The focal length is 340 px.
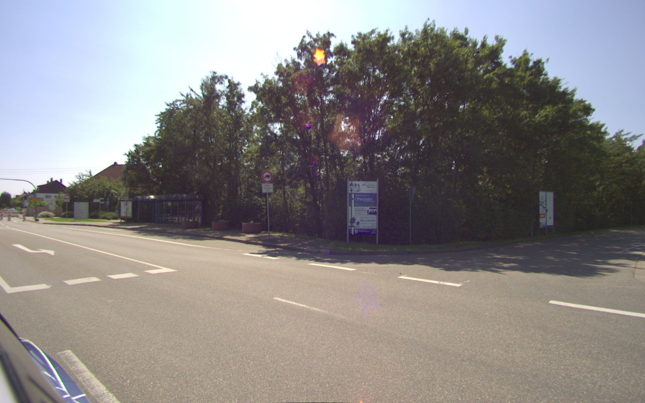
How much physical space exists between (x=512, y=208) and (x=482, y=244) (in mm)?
6946

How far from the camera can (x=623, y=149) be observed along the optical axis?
3726cm

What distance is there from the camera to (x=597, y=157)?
1081 inches

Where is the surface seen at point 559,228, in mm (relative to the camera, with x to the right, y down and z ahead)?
(19381, 2175, 26846)

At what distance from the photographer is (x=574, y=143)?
915 inches

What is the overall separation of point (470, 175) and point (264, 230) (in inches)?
535

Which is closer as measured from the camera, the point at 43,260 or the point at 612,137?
the point at 43,260

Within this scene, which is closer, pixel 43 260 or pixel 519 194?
pixel 43 260

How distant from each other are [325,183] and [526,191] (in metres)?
12.8

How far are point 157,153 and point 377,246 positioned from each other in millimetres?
23864

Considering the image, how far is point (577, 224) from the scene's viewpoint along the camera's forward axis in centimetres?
3239

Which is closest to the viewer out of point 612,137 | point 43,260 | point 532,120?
point 43,260

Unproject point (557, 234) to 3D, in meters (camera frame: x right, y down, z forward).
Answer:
(18.39, 2.55, 25.67)

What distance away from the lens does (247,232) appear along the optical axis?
2007 cm

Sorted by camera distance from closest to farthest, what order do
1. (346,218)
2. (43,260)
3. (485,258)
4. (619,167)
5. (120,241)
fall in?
(43,260) → (485,258) → (346,218) → (120,241) → (619,167)

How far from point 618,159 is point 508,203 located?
25590 mm

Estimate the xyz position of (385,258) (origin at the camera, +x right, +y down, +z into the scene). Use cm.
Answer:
(233, 192, 1149)

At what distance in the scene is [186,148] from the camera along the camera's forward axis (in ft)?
81.1

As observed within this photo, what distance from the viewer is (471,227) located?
1807cm

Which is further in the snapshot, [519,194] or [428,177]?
[519,194]

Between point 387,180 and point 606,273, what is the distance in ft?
27.7

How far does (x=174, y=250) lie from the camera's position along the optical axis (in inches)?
513

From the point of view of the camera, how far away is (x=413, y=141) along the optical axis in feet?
57.0
